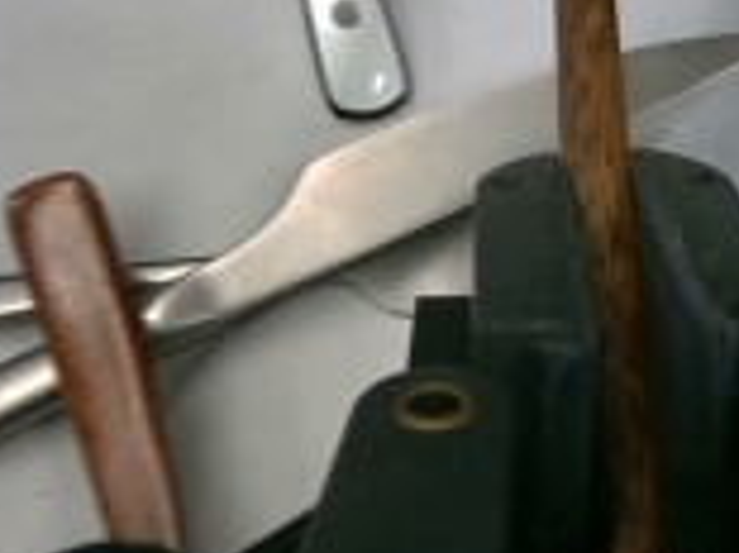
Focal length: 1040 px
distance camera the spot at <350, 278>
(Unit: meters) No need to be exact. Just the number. 0.20
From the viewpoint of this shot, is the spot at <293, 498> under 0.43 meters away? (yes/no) Yes
